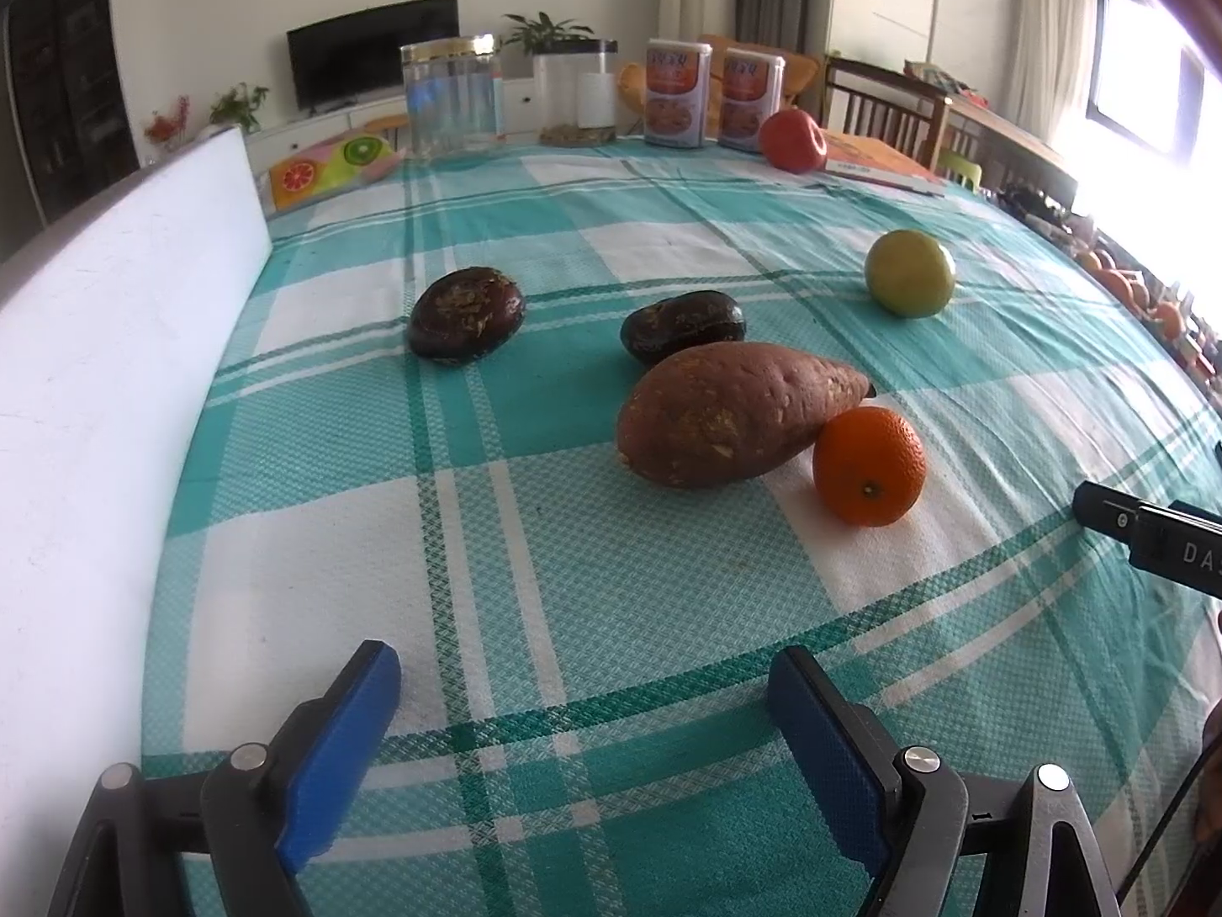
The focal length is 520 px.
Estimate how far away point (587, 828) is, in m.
0.094
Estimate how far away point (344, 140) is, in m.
0.339
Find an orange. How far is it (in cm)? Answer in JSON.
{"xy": [870, 464], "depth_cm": 12.3}
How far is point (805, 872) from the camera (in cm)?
8.4
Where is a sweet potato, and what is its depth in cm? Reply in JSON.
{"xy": [724, 410], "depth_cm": 12.3}
